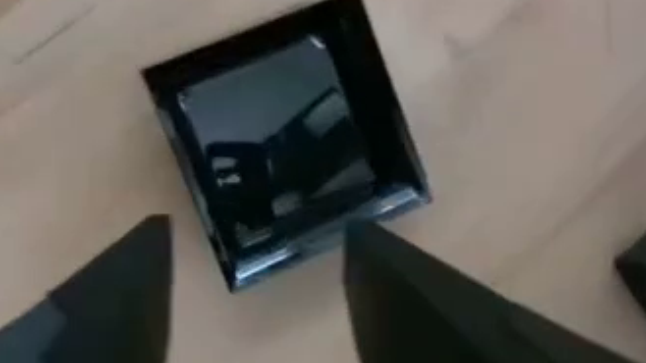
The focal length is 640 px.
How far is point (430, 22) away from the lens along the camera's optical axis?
210 mm

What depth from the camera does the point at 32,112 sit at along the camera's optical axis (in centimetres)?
16.8

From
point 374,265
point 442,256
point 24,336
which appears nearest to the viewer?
point 24,336

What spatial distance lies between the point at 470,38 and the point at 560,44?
3.5 cm

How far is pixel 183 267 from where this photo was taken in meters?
0.19

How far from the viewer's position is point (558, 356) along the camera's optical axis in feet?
0.22

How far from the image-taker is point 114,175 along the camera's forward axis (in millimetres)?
178

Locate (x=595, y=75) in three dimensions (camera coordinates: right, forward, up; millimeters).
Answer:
(93, 236, 37)

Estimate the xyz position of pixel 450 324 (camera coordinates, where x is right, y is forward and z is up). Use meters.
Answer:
(0.014, 0.075, -0.016)

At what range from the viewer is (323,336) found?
208 millimetres

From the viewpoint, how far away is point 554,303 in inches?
9.42

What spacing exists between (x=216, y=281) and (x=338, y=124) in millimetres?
60

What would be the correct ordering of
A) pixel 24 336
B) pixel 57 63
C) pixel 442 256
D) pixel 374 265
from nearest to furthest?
pixel 24 336 → pixel 374 265 → pixel 57 63 → pixel 442 256

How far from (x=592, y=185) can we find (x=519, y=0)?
2.74 inches

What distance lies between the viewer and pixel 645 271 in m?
0.24

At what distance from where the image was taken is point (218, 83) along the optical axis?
17.7 centimetres

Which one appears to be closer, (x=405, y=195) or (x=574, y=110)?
(x=405, y=195)

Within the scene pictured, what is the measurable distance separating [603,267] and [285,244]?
12.4cm

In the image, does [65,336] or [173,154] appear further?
[173,154]

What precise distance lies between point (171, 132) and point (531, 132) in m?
0.12

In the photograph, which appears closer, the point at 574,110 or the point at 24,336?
the point at 24,336

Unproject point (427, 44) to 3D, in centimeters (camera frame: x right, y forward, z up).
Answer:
(3.3, 21.1, 4.5)

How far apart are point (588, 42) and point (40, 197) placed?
7.42 inches
